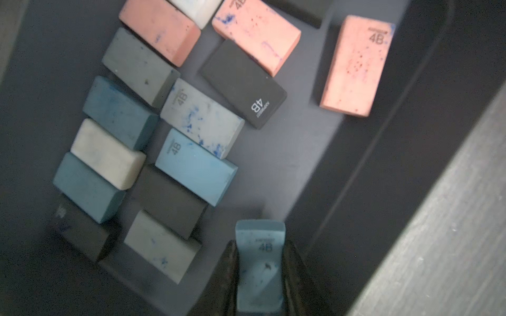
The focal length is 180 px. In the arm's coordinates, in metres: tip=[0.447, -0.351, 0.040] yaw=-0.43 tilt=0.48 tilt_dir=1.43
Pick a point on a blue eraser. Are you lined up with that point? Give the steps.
Blue eraser: at (257, 273)
Where the gripper would land: (257, 251)
Gap right in the picture ≈ 0.002 m
Gap up in the picture ≈ -0.005 m
Picture right, in the arm's axes = (cos(yaw), sin(yaw)) = (cos(-0.43), sin(-0.43)) = (0.909, -0.417)
Picture up, in the arm's axes = (-sin(yaw), cos(yaw)) = (0.417, 0.909)
Move = gap right × picture right + gap up × picture up = 0.002 × (0.909, -0.417) + (-0.005) × (0.417, 0.909) = (0.000, -0.005) m
Target = tip + move = (0.447, -0.351) + (0.000, -0.005) = (0.447, -0.356) m
Distance to move = √(0.000² + (-0.005)²) = 0.005 m
Lined up (within 0.02 m)? 0.005 < 0.02, so yes
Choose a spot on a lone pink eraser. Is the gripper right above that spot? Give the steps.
Lone pink eraser: at (353, 65)
Where the gripper would land: (257, 251)
Gap right in the picture ≈ 0.051 m
Gap up in the picture ≈ 0.093 m
Picture right, in the arm's axes = (cos(yaw), sin(yaw)) = (cos(-0.43), sin(-0.43)) = (0.909, -0.417)
Picture up, in the arm's axes = (-sin(yaw), cos(yaw)) = (0.417, 0.909)
Move = gap right × picture right + gap up × picture up = 0.051 × (0.909, -0.417) + 0.093 × (0.417, 0.909) = (0.085, 0.063) m
Target = tip + move = (0.447, -0.351) + (0.085, 0.063) = (0.532, -0.288) m
Distance to move = √(0.085² + 0.063²) = 0.106 m
Lined up (within 0.02 m)? 0.106 ≥ 0.02, so no
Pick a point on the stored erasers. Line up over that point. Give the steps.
Stored erasers: at (175, 114)
Where the gripper would land: (257, 251)
Gap right in the picture ≈ -0.048 m
Gap up in the picture ≈ 0.071 m
Picture right, in the arm's axes = (cos(yaw), sin(yaw)) = (cos(-0.43), sin(-0.43)) = (0.909, -0.417)
Picture up, in the arm's axes = (-sin(yaw), cos(yaw)) = (0.417, 0.909)
Move = gap right × picture right + gap up × picture up = -0.048 × (0.909, -0.417) + 0.071 × (0.417, 0.909) = (-0.014, 0.085) m
Target = tip + move = (0.447, -0.351) + (-0.014, 0.085) = (0.433, -0.266) m
Distance to move = √((-0.014)² + 0.085²) = 0.086 m
Lined up already (within 0.02 m)? 0.086 ≥ 0.02, so no
